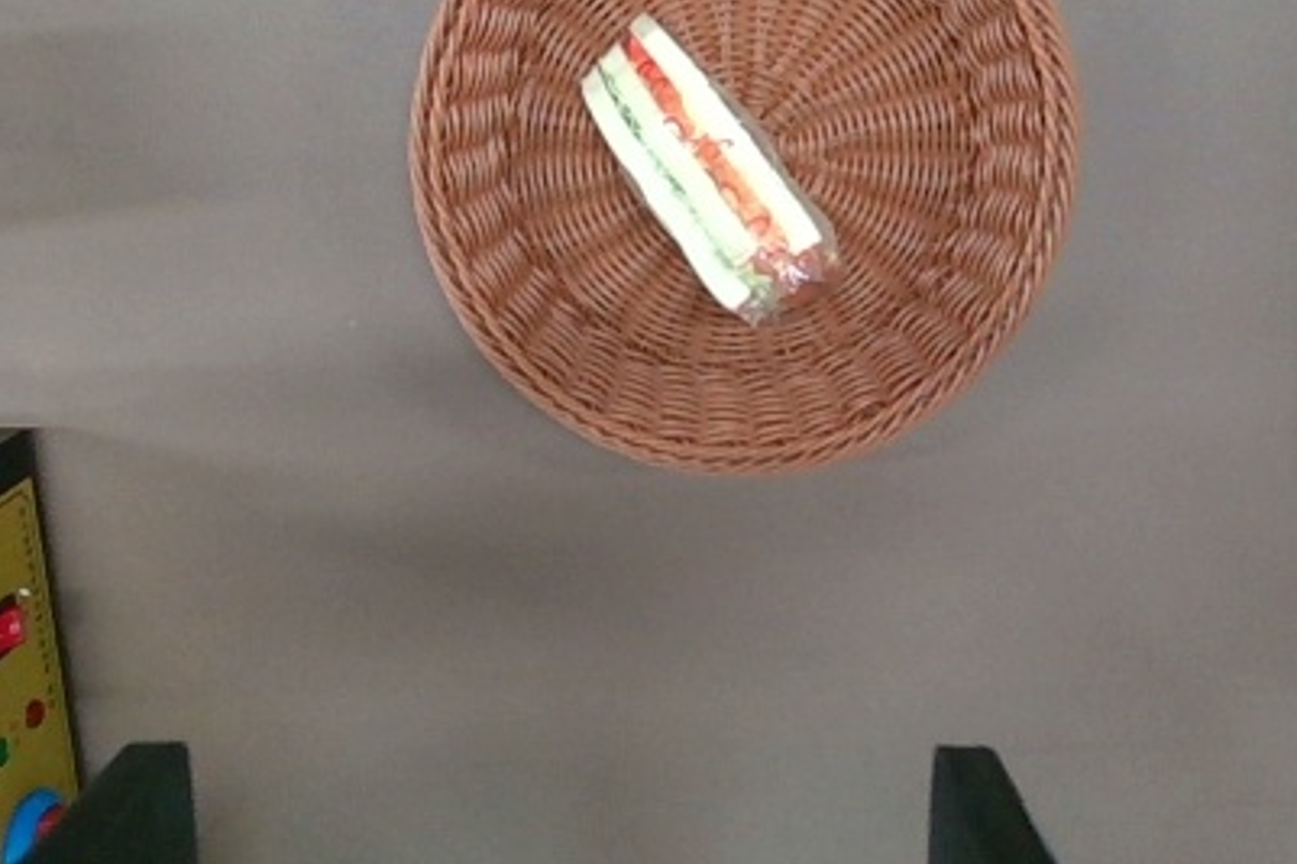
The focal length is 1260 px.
Question: Would a computed width ratio of the sandwich over the round reddish-brown wicker basket located at <528, 250> below one be a mistake?
Answer: no

Question: In a smallest-to-largest lineup, would putting the sandwich before the round reddish-brown wicker basket located at <528, 250> be a mistake?
Answer: no

